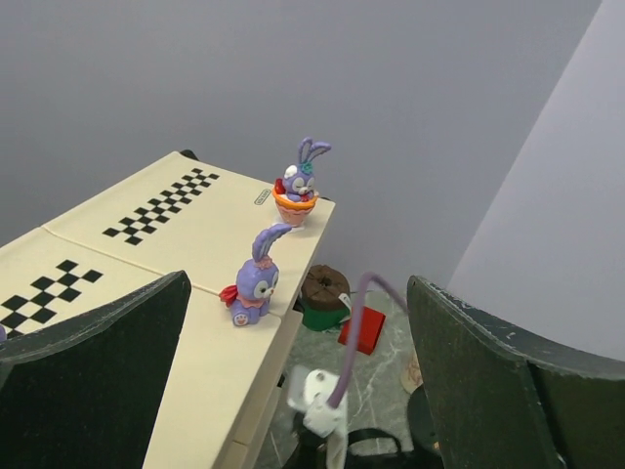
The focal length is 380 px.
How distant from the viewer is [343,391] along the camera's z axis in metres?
0.271

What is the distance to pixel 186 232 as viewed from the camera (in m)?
0.398

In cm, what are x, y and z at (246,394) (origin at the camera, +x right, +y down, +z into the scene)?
(-4.4, 10.7, 25.8)

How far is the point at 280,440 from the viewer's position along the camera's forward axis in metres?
0.673

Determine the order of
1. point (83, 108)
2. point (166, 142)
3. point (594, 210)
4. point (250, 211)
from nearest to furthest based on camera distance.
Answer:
point (250, 211) → point (83, 108) → point (166, 142) → point (594, 210)

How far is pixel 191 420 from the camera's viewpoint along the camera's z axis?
236mm

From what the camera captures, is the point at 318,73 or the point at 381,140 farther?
the point at 381,140

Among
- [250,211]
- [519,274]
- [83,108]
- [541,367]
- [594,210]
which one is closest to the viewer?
[541,367]

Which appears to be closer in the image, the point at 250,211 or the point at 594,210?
the point at 250,211

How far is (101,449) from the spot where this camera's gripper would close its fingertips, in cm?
8.1

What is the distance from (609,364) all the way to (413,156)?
819 mm

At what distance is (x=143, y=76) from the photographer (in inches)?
22.63

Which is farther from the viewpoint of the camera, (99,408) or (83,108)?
(83,108)

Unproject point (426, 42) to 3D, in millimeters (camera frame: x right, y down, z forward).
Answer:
(211, -356, 695)

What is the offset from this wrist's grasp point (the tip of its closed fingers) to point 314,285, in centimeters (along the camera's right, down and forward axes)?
(1.4, 9.3, 72.4)

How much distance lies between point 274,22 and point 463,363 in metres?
0.628

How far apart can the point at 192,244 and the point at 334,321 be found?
57.5 cm

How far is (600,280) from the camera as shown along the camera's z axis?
770 mm

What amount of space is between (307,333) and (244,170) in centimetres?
40.7

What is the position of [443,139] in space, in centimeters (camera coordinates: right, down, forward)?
(29.1, -21.5, 83.7)

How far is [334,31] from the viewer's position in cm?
63.2

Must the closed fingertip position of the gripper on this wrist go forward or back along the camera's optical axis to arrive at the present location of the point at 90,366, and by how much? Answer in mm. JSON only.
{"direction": "back", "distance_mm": 64}

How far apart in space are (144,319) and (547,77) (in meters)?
0.975

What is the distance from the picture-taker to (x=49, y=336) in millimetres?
85

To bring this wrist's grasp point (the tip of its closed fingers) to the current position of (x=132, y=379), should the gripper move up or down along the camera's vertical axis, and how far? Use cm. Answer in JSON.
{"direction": "down", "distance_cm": 2.2}

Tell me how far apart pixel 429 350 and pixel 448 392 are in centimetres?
1.8

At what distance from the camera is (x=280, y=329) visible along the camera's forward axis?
0.324 meters
